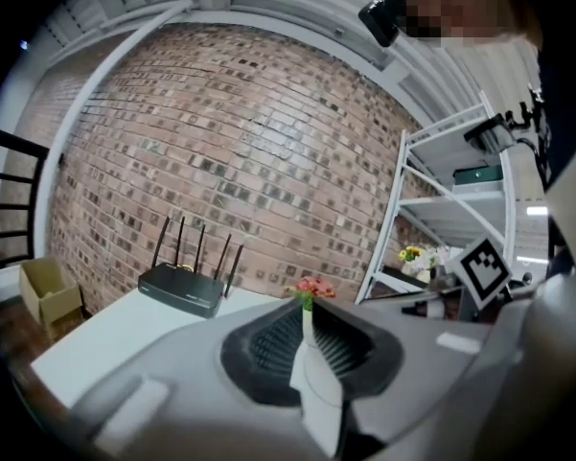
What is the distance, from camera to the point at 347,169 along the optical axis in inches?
26.06

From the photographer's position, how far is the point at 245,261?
60.3 cm

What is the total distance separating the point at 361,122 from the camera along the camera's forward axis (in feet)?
2.167

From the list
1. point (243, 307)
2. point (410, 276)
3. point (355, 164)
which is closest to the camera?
point (243, 307)

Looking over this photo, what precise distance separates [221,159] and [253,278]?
532 millimetres

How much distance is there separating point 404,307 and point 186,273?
591 millimetres

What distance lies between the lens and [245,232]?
59.6 cm

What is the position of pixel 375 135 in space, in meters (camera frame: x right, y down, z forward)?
(0.519, -0.578, 0.683)

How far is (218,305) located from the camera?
0.430 m

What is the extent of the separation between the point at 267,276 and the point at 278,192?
37.4 cm

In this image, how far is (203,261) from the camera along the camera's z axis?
56.9 centimetres

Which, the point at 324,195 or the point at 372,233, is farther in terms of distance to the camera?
the point at 372,233

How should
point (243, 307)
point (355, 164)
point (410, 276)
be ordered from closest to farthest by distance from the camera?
point (243, 307) < point (410, 276) < point (355, 164)

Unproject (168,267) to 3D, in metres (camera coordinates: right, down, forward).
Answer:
(-0.420, 0.131, 0.423)

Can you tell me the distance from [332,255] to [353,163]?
492 millimetres

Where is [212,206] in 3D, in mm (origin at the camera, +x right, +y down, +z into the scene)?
(-315, -98, 563)

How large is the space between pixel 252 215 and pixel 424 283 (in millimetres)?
788

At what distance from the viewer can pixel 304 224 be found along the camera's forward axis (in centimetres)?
64.1

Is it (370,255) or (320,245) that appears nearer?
(320,245)

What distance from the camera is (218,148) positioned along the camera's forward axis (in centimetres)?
54.7

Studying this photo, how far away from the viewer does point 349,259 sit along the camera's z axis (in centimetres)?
69.8

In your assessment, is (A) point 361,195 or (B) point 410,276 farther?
(A) point 361,195

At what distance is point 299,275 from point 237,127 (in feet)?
2.412
